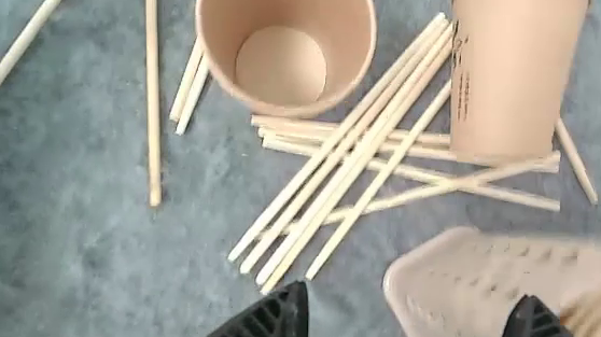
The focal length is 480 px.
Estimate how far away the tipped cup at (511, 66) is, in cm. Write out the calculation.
Real size ≈ 5.8 cm
Opposite edges: (452, 65), (570, 67)
Size in pixels = √((570 - 452)² + (67 - 65)²) = 118 px
Distance = focal length · real size / size in pixels = 480 · 5.8 / 118 = 23.6 cm
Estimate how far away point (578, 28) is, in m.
0.24
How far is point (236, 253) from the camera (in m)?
0.28
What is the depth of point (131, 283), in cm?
27.4
